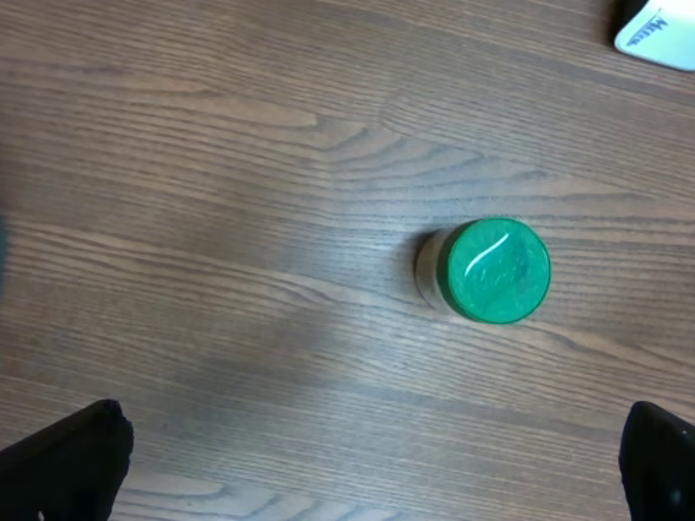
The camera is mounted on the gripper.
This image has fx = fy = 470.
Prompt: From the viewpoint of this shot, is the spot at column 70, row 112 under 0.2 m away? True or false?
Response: False.

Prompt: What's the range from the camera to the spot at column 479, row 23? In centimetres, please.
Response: 37.0

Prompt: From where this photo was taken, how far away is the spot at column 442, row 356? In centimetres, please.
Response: 36.1

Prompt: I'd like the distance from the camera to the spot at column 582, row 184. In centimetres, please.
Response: 37.4

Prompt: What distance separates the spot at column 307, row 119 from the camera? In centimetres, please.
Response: 35.7

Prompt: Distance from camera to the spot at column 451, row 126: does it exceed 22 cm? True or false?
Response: True.

